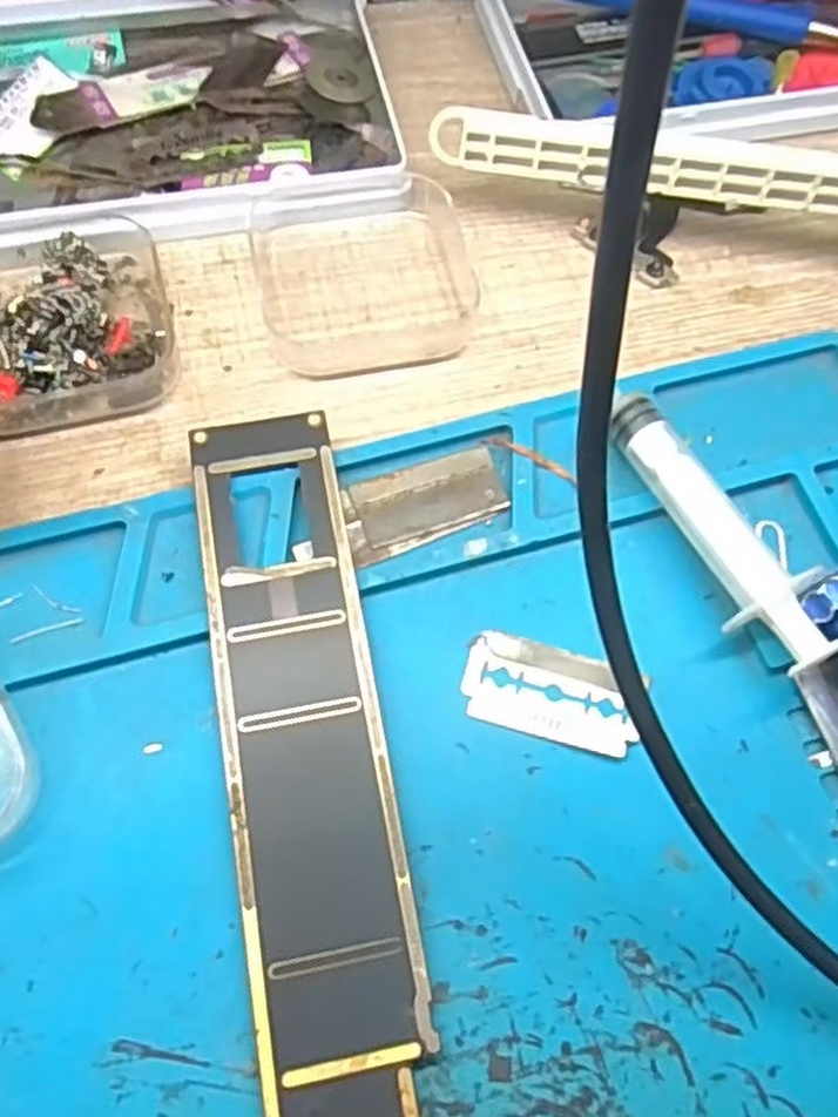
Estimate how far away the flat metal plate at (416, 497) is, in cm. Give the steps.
Opposite edges: (346, 529), (502, 477)
True size ≈ 4.3 cm
Apparent size = √((502 − 346)² + (529 − 477)²) = 164 px
Focal length ≈ 860 px
Depth = focal length × true size ÷ apparent size = 860 × 4.3 ÷ 164 = 22.5 cm
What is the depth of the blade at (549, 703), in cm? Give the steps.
Opposite edges: (459, 684), (638, 736)
True size ≈ 4.4 cm
Apparent size = √((638 − 459)² + (736 − 684)²) = 186 px
Depth = focal length × true size ÷ apparent size = 860 × 4.4 ÷ 186 = 20.3 cm
